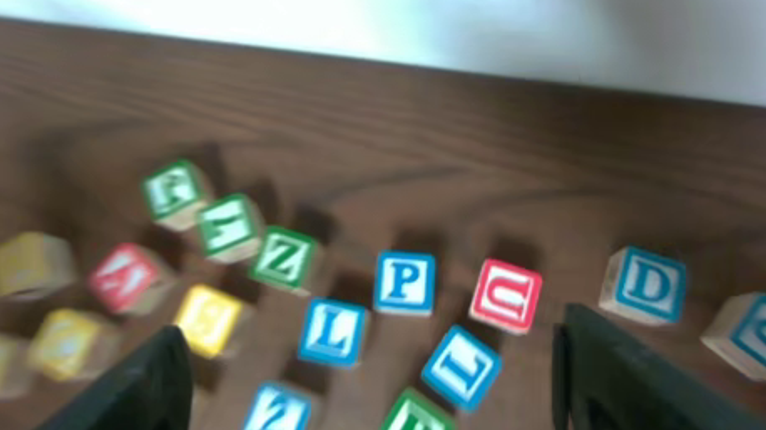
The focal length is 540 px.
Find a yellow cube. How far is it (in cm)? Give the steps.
Position in the image: (27, 263)
Edges: (24, 233), (33, 299)
Size in the image = √((33 - 24)² + (299 - 233)²) = 67 px
Physical size ≈ 4.2 cm
Depth = focal length · physical size / size in the image = 540 · 4.2 / 67 = 33.9 cm
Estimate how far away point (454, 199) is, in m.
0.330
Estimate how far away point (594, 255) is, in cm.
30.8
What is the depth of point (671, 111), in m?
0.330
